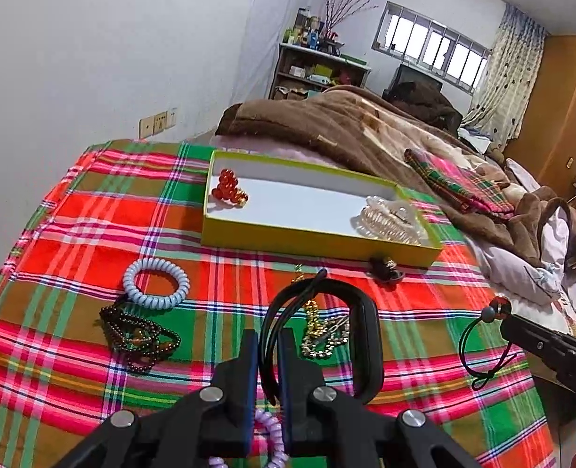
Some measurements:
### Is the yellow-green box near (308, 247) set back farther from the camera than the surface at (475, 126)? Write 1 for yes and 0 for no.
0

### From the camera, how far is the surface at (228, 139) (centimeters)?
Its depth is about 54.3 centimeters.

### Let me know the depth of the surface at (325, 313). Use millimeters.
Around 236 millimeters.

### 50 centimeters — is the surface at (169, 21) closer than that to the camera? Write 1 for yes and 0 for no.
0

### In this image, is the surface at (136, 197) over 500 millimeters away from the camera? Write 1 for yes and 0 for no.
0

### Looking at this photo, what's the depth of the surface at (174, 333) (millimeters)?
Its depth is about 182 millimeters.

